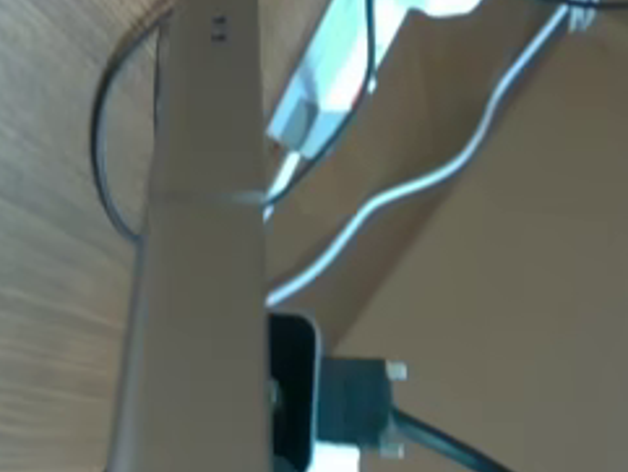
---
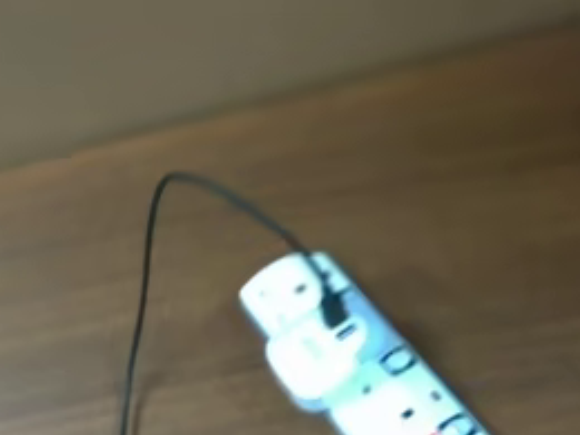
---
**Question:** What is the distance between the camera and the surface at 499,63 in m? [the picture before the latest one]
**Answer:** Maybe 0.814 metres.

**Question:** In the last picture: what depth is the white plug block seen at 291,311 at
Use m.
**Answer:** About 0.474 metres from the camera.

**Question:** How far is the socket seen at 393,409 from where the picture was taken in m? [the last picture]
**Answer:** It's about 0.432 metres away.

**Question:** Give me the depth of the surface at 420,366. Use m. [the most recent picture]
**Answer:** It's 0.453 metres away.

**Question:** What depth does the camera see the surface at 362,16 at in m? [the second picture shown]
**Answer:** About 0.583 metres.

